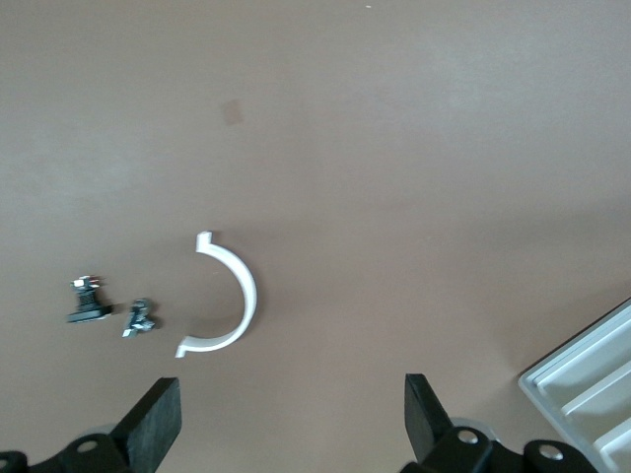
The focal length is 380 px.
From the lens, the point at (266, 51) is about 48.4cm away.
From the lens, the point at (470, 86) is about 48.3cm away.
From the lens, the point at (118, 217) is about 54.0cm away.
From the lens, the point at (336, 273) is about 54.5cm away.
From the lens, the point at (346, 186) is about 51.8cm away.
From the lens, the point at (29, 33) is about 49.2cm away.
